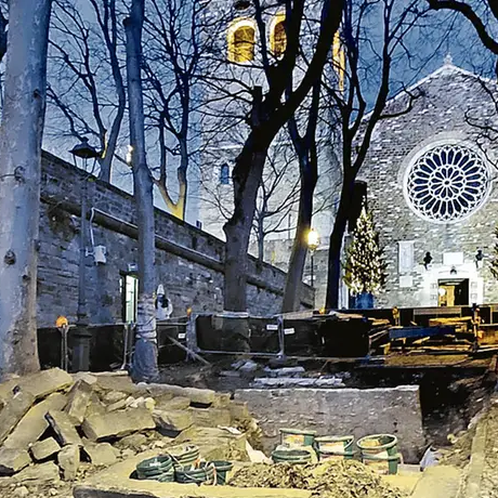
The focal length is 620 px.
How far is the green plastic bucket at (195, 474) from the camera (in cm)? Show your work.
Edges: (174, 475), (216, 473)
True size ≈ 34.5 cm
Size in the image = √((216 - 174)² + (475 - 473)²) = 42 px
Distance = focal length × true size / size in the image = 620 × 34.5 / 42 = 509.3 cm
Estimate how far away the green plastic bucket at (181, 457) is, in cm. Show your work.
Edges: (166, 452), (200, 452)
True size ≈ 29.6 cm
Size in the image = 200 - 166 = 34 px
Distance = focal length × true size / size in the image = 620 × 29.6 / 34 = 539.8 cm
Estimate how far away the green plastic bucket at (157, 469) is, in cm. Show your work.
Edges: (135, 468), (175, 468)
True size ≈ 32.8 cm
Size in the image = 175 - 135 = 40 px
Distance = focal length × true size / size in the image = 620 × 32.8 / 40 = 508.4 cm
